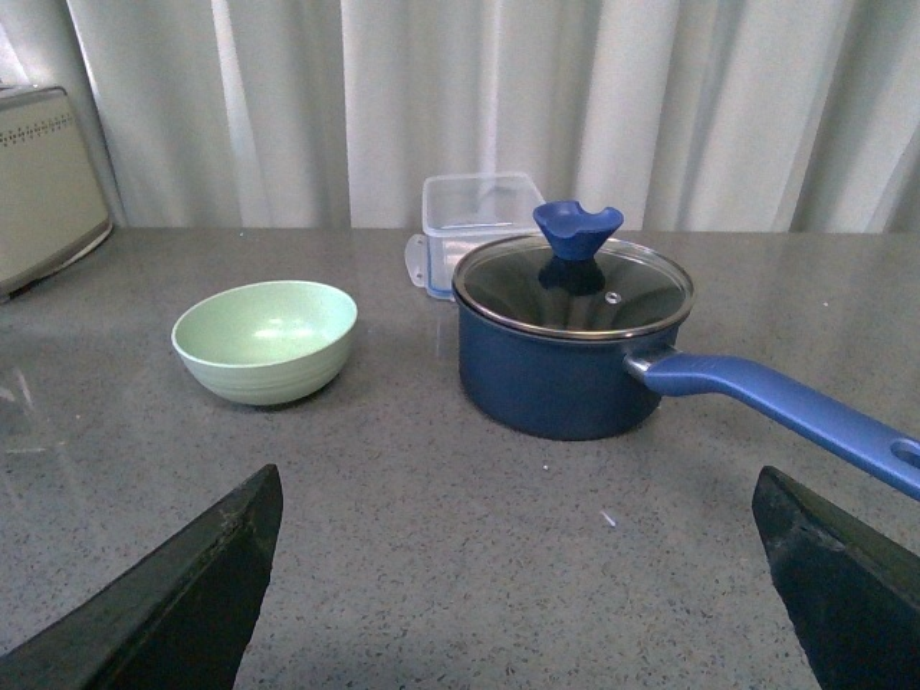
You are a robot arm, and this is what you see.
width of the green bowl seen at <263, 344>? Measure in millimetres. Approximately 125 mm
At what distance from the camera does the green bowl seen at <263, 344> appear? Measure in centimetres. Approximately 48.6 cm
